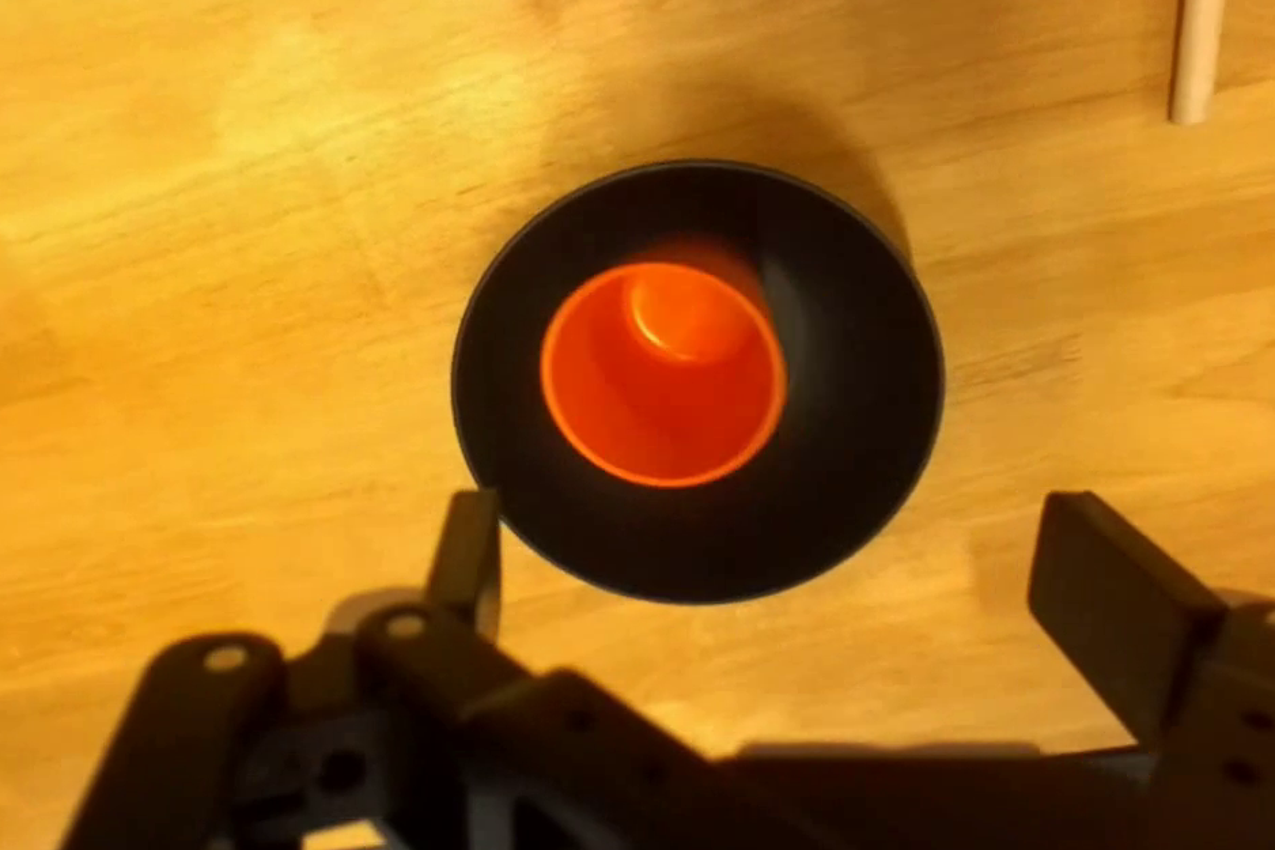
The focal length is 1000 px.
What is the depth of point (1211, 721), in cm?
9.1
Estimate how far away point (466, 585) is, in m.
0.125
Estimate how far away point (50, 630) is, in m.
0.519
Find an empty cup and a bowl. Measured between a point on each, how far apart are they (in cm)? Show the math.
Empty cup: pixel (664, 397), depth ≈ 38.9 cm
Bowl: pixel (850, 472), depth ≈ 38.6 cm
Gap across the image ≈ 7.8 cm
Depth gap = 38.9 - 38.6 = 0.3 cm
Distance = √(gap across the image² + depth gap²) = √(7.8² + 0.3²) = 7.8 cm
